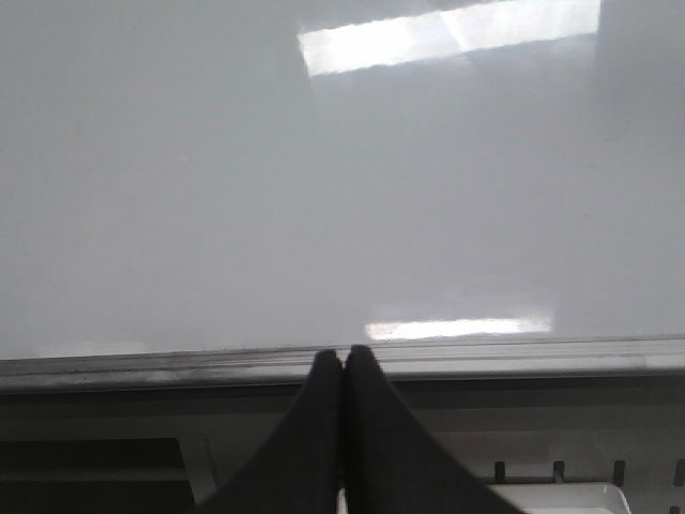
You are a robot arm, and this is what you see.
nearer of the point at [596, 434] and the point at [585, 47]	the point at [585, 47]
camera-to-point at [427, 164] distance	12.2 in
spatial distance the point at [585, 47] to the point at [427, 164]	4.2 in
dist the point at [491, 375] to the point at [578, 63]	7.1 in
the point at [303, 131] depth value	12.5 in
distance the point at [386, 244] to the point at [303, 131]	3.4 in
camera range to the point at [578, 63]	11.7 in
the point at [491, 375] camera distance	11.6 in
